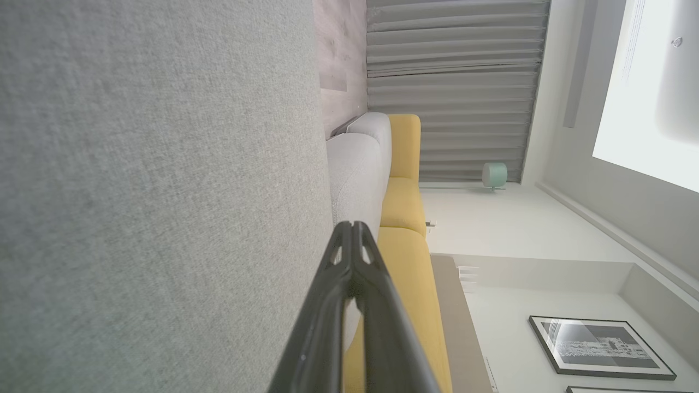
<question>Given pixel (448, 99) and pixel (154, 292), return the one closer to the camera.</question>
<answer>Pixel (154, 292)</answer>
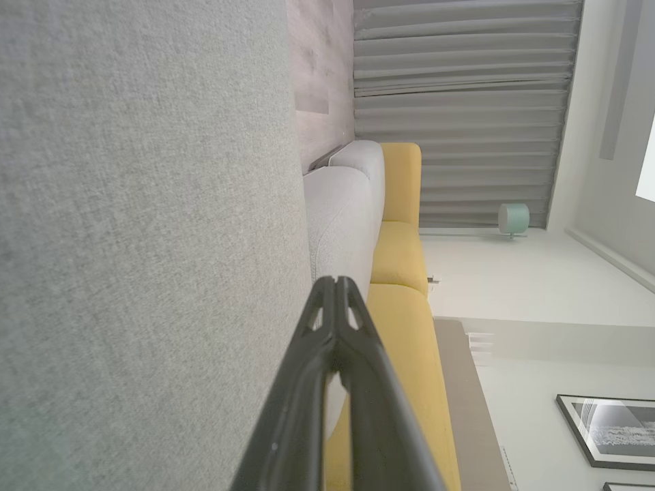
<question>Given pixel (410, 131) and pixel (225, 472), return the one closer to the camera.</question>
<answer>Pixel (225, 472)</answer>
